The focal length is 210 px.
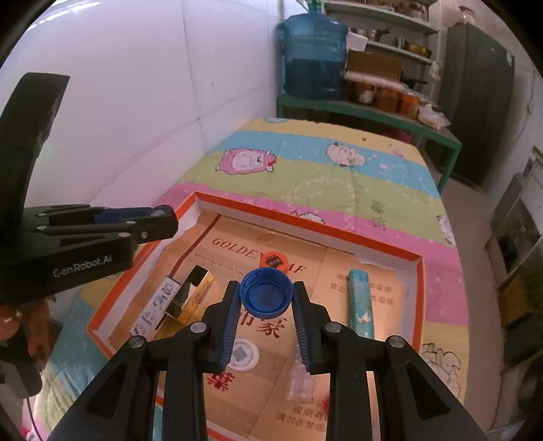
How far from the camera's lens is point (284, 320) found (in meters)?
0.179

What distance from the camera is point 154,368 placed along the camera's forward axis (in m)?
0.057

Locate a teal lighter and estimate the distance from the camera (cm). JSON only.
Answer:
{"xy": [359, 304], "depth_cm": 17.6}

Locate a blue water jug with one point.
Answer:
(314, 54)

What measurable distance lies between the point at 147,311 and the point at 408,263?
287 mm

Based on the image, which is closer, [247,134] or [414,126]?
[247,134]

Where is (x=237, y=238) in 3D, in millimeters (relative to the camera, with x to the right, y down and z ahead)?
(-42, 22, 254)

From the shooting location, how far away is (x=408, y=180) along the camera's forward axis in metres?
0.352

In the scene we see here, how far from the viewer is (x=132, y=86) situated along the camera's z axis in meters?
0.217

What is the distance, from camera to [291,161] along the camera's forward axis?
1.268 ft

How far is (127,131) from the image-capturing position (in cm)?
24.2

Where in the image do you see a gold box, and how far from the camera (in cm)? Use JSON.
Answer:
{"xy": [195, 299], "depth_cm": 18.5}

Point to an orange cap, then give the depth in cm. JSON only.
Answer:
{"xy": [272, 261], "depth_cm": 21.3}

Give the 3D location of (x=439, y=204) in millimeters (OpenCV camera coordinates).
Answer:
(317, -35, 304)

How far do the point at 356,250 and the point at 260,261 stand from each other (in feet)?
0.356

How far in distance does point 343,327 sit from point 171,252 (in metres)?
0.222

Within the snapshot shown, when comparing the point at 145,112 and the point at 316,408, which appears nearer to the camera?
the point at 316,408

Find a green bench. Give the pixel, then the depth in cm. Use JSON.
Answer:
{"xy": [367, 115], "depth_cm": 68.7}

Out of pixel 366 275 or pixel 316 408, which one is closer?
pixel 316 408

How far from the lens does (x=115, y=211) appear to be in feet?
0.457

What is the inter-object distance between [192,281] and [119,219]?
93mm

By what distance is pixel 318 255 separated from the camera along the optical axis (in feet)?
0.768

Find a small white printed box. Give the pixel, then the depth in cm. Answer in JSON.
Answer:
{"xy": [157, 303], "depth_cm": 17.9}
